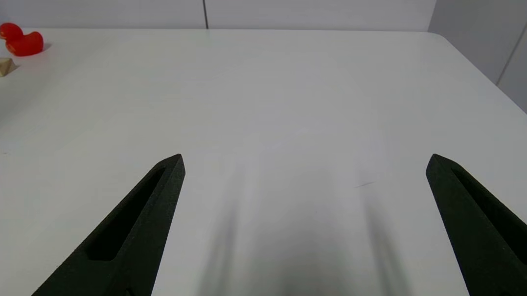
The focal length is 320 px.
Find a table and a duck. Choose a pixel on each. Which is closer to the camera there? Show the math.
Table: at (275, 97), depth ≈ 38.9 cm
Duck: at (20, 40), depth ≈ 44.5 cm
Comparison: 38.9 < 44.5
Answer: table
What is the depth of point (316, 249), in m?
0.238
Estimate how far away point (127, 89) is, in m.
0.397
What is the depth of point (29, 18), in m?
0.542
